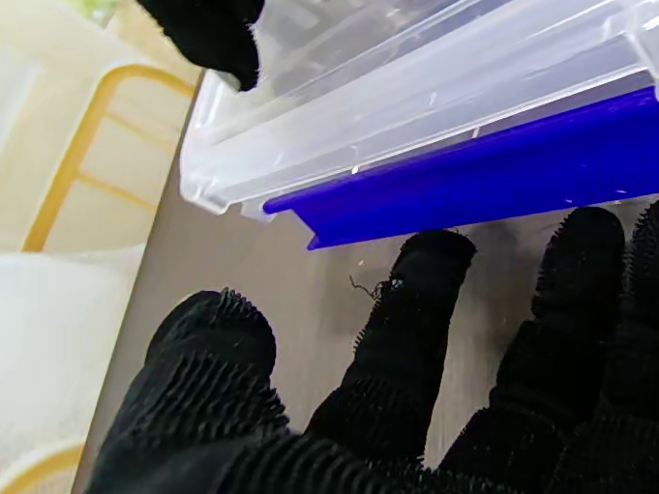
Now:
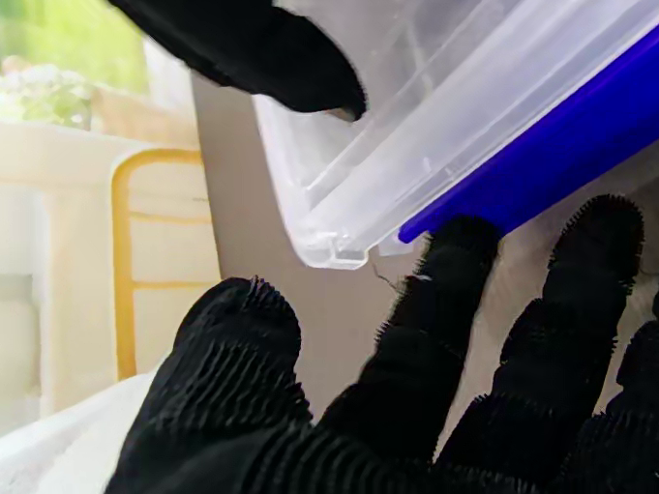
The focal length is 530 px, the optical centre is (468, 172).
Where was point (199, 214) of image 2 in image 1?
[167, 140]
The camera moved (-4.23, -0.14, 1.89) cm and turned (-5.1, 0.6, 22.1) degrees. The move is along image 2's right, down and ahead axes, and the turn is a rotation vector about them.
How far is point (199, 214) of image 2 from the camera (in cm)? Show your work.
Match in image 1: (167, 140)
Lens distortion: small
Corrected for the turn = (167, 140) rotated by (5.1, -0.6, -22.1) degrees = (161, 211)
Parallax in x = 161 - 199 = -38 px
Pixels from centre = 161 - 468 = -307 px
Depth = (focal length * move right - pixels from centre * move ahead) / parallax = (530 * (-4.23) - (-307) * 1.89) / (-38) = (-2241.9 - (-580.23)) / (-38) = -1661.67 / (-38) = 43.7 cm
